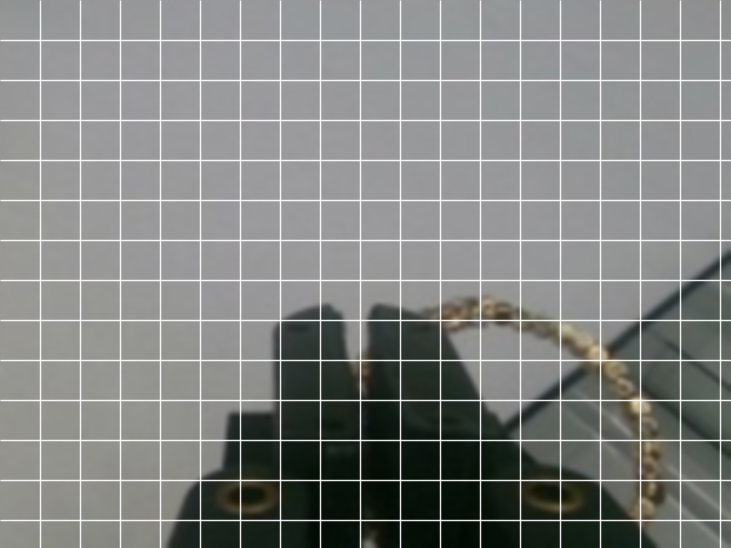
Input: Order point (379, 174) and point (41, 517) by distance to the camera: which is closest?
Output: Point (41, 517)
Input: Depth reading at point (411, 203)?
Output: Approximately 23.6 centimeters
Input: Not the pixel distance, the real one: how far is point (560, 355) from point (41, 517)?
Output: Approximately 13.1 centimeters
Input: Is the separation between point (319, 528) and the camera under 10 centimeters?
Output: Yes
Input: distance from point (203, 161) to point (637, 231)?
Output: Approximately 13.3 centimeters
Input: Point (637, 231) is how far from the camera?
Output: Approximately 24.1 centimeters
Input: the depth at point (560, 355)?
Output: Approximately 20.2 centimeters
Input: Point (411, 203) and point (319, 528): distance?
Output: Approximately 17.2 centimeters
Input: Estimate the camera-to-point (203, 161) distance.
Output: Approximately 23.7 centimeters
